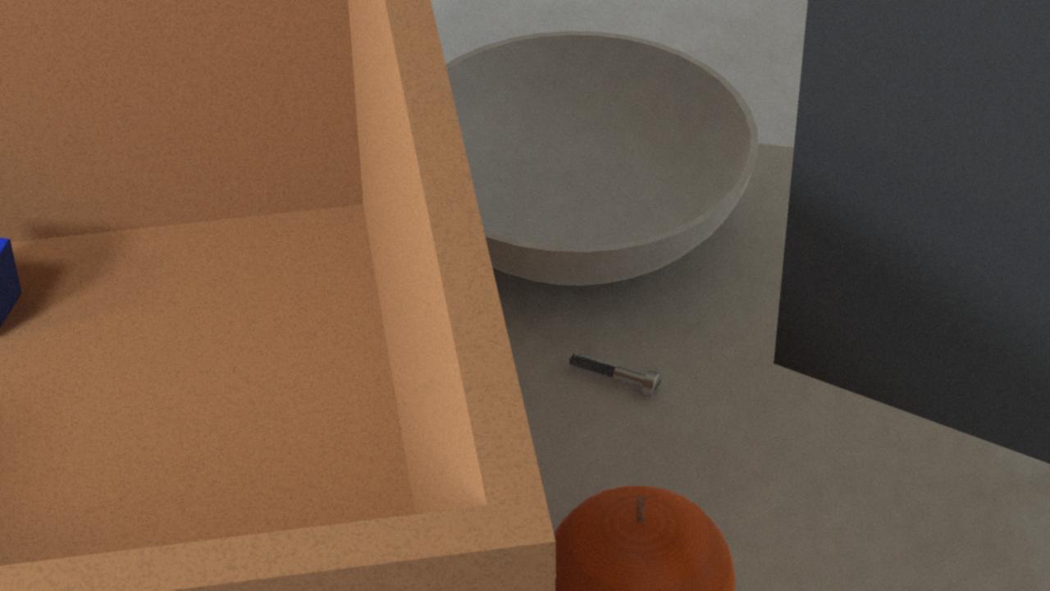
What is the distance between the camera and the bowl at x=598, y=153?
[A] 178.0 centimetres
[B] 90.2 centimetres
[B]
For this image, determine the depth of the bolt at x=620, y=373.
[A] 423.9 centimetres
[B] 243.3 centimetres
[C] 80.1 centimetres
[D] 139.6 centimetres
[C]
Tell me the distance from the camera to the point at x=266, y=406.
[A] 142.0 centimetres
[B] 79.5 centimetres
[B]
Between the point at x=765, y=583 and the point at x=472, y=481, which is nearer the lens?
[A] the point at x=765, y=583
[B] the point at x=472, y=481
[B]
